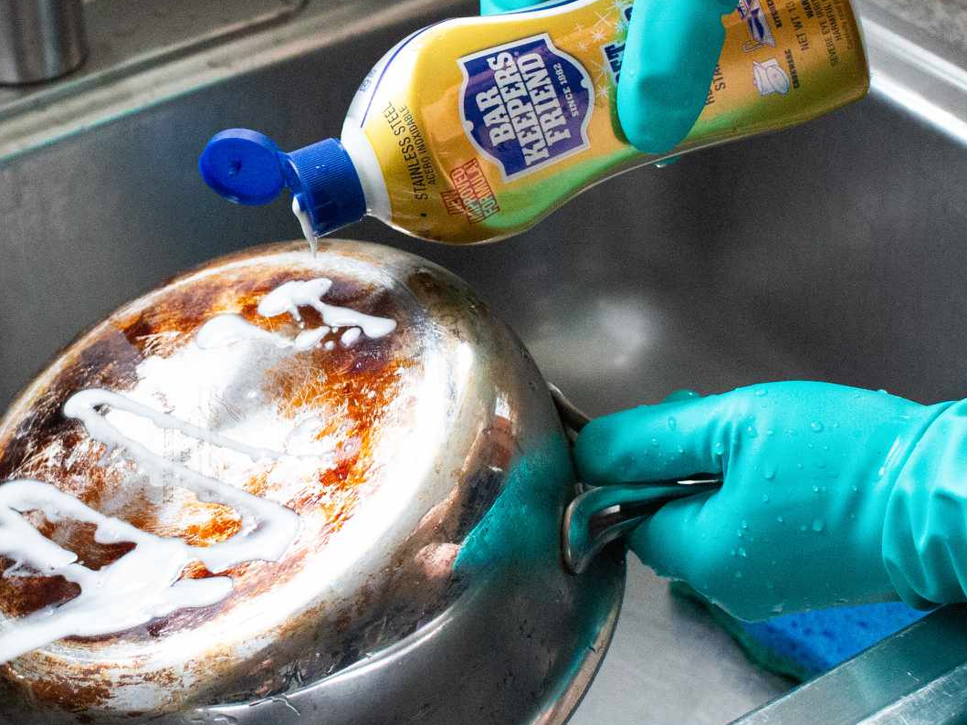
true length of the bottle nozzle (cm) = 5.4
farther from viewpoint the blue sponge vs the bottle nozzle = blue sponge
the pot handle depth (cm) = 70.0
